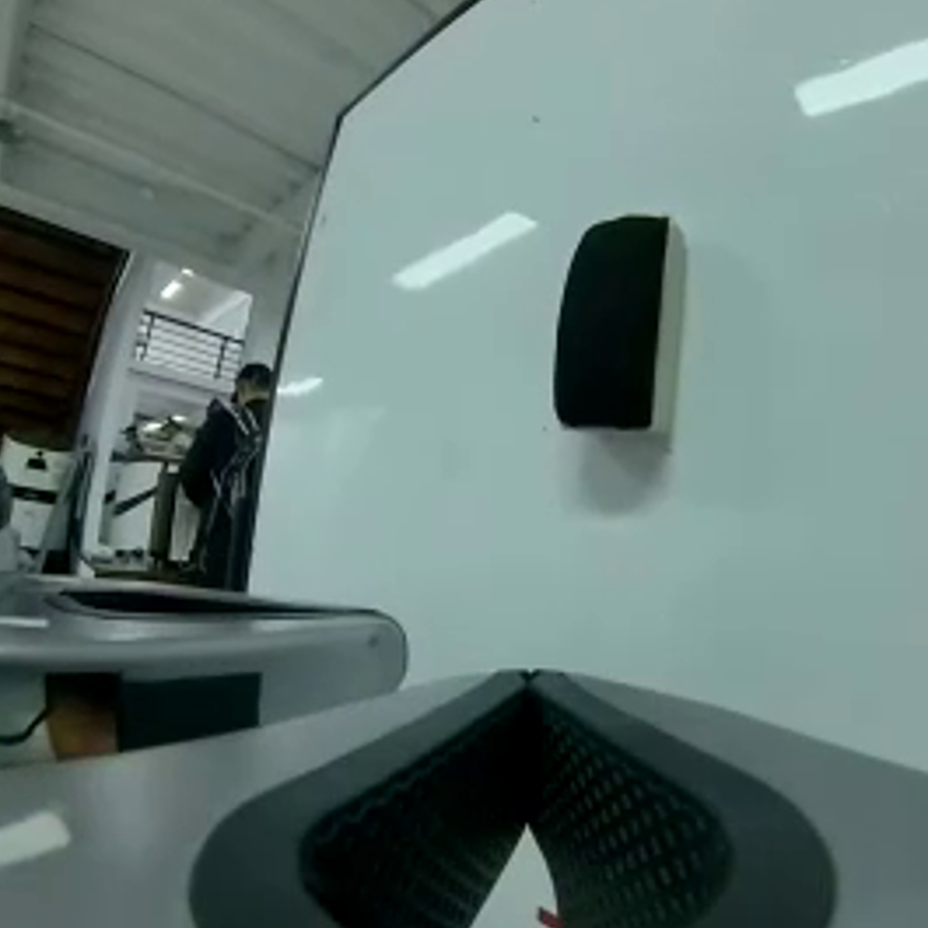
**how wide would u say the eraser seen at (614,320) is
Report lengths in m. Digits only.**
0.058

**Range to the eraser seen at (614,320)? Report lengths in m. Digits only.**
0.238

